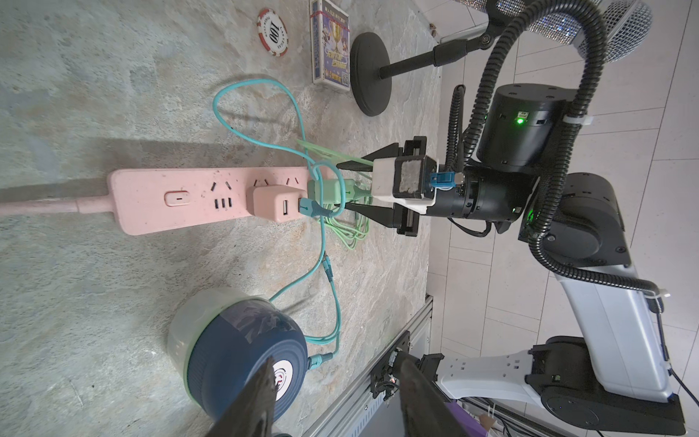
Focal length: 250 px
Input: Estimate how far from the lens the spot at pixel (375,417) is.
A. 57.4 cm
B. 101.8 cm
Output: A
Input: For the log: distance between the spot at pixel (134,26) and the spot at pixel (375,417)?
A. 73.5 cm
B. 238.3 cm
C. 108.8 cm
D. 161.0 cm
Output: A
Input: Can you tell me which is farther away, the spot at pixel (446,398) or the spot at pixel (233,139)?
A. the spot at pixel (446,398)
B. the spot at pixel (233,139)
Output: A
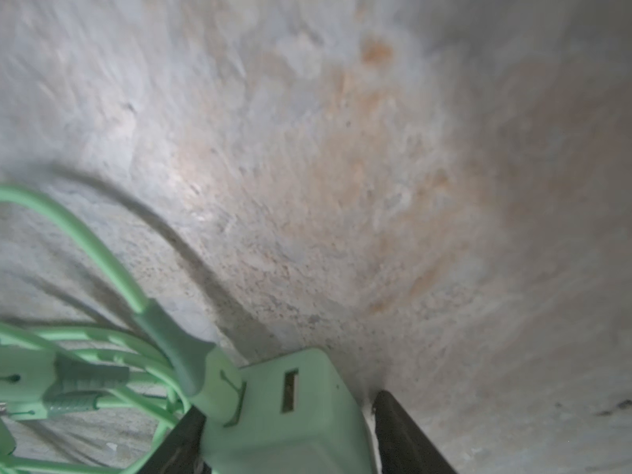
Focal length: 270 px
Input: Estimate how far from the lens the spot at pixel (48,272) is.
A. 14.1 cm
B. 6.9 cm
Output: B
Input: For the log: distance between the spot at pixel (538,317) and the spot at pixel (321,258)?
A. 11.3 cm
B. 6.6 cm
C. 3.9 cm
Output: B
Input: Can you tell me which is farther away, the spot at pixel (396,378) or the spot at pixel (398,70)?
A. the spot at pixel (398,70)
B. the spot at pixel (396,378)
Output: B
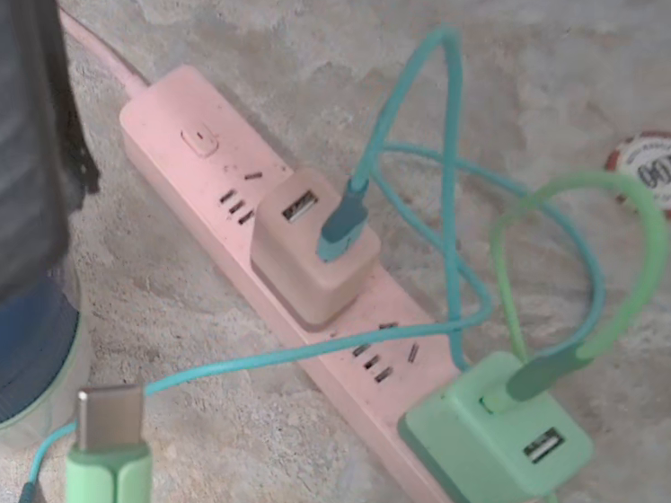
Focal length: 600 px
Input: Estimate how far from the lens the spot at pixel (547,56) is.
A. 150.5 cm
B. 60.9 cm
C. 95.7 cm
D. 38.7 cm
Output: D
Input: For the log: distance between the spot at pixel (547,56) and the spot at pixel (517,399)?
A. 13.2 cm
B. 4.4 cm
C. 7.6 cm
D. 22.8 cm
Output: D
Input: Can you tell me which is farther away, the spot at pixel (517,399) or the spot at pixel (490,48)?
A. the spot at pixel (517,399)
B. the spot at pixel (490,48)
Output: B
